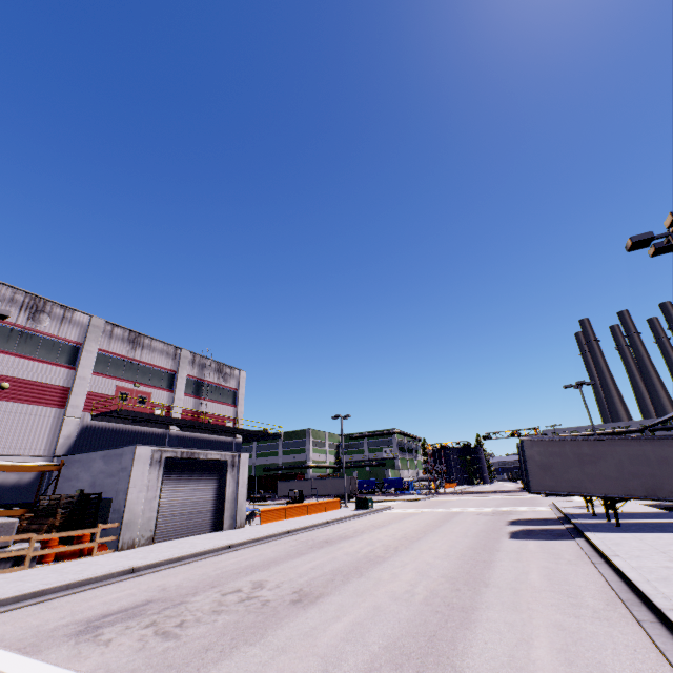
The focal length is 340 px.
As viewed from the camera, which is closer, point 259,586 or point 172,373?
point 259,586

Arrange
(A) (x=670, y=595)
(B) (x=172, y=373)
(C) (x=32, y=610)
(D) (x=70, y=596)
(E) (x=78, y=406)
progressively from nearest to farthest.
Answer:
(A) (x=670, y=595), (C) (x=32, y=610), (D) (x=70, y=596), (E) (x=78, y=406), (B) (x=172, y=373)

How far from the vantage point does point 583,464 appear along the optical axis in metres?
16.7

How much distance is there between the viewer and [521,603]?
7.77 metres

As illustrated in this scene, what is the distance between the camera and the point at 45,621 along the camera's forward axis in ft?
26.9

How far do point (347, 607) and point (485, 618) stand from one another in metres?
3.10

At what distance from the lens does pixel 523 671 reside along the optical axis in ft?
16.7

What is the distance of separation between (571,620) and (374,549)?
9447 millimetres

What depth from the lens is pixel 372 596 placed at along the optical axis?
8742 mm

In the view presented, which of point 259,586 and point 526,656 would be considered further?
point 259,586

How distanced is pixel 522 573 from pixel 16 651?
12.4 meters

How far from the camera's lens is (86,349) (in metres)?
24.3

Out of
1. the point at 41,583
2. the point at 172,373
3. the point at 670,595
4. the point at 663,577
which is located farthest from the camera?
the point at 172,373

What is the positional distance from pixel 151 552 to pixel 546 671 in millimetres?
16313

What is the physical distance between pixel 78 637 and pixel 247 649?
4.01 meters

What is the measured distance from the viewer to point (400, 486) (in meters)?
66.6

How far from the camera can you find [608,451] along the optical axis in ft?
53.9

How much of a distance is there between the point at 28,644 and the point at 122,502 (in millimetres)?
11070

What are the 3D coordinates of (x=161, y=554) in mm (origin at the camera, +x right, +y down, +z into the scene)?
(-7683, 9575, 14766)

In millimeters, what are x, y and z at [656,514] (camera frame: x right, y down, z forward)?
(17931, 9981, 18844)

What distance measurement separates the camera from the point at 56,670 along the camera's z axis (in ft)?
19.2

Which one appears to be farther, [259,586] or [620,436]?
[620,436]

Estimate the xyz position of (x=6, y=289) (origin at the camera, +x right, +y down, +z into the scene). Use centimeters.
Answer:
(-2071, -294, 2114)
